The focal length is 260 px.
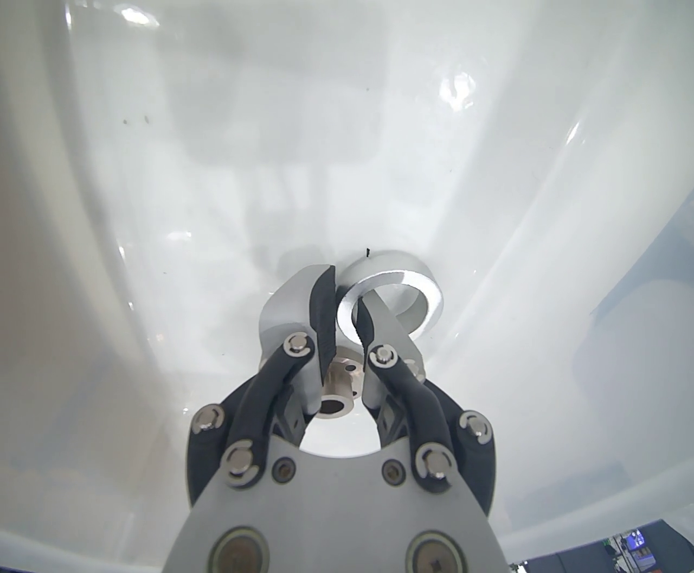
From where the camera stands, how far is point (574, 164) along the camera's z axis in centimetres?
9.8

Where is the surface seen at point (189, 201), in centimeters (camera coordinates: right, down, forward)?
(-5.7, -3.4, 9.8)

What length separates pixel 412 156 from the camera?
9.3 cm

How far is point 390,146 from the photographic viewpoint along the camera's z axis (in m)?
0.09

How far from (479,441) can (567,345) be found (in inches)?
6.78

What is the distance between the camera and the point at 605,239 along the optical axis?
123 mm

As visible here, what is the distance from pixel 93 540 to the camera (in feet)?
0.34

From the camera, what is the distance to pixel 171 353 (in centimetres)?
15.0

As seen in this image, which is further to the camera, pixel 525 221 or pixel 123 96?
pixel 525 221

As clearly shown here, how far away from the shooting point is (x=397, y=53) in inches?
2.94

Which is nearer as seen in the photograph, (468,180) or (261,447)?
(261,447)

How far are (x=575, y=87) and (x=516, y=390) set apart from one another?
21.9cm

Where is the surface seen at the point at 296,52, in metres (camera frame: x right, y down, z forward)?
(-0.012, -0.071, 0.073)

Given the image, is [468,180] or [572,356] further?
[572,356]

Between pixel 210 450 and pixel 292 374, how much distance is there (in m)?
0.03

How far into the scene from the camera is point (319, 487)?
55 millimetres

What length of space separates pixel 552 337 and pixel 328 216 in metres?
0.18
